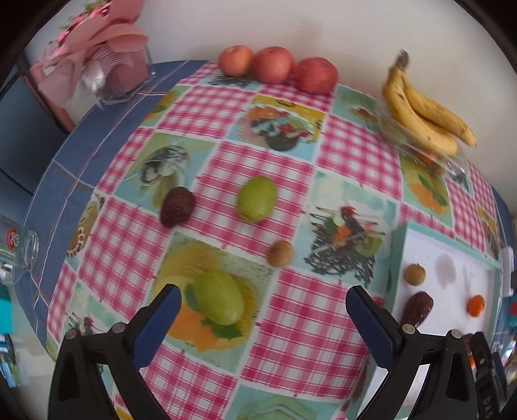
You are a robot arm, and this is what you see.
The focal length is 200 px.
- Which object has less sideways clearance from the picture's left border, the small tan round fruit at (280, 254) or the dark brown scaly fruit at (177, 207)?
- the dark brown scaly fruit
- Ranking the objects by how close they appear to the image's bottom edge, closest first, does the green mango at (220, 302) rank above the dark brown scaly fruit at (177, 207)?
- yes
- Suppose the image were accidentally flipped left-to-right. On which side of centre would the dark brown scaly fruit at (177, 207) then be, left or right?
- right
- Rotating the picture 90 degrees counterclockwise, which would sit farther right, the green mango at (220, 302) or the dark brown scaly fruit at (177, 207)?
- the green mango
